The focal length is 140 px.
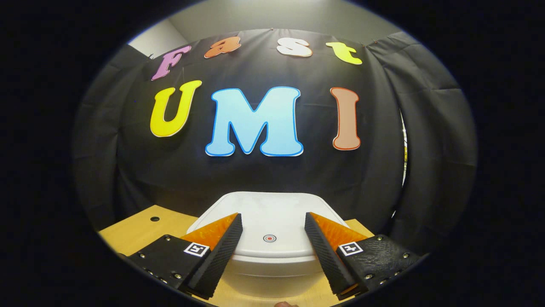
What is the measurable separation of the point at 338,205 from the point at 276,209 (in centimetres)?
46.7

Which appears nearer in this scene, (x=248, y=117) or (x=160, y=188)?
(x=248, y=117)

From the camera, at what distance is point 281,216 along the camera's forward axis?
0.181 meters

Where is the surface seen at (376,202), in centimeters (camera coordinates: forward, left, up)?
(49.6, -50.6, -25.1)

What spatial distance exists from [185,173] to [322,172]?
0.568m

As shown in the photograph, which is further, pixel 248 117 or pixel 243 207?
pixel 248 117

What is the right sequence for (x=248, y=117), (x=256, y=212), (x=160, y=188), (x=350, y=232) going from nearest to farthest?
(x=350, y=232) → (x=256, y=212) → (x=248, y=117) → (x=160, y=188)

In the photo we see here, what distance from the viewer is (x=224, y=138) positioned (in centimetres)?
45.1

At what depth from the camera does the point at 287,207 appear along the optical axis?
0.709 feet

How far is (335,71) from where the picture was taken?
46.0 cm

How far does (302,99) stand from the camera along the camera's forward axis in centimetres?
45.6

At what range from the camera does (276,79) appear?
457 millimetres

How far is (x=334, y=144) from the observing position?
18.92 inches

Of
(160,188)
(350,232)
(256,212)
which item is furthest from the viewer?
(160,188)

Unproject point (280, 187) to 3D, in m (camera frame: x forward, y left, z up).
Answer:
(0.490, -0.024, -0.125)

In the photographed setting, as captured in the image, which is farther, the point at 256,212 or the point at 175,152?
the point at 175,152

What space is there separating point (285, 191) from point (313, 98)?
0.420 metres

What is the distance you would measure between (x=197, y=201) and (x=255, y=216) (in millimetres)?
470

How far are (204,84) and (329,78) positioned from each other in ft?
1.805

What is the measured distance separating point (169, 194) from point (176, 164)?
199mm

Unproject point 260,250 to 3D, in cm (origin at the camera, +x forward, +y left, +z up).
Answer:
(10.1, 1.3, -10.2)

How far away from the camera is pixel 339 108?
463mm

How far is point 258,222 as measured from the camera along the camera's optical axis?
0.160m
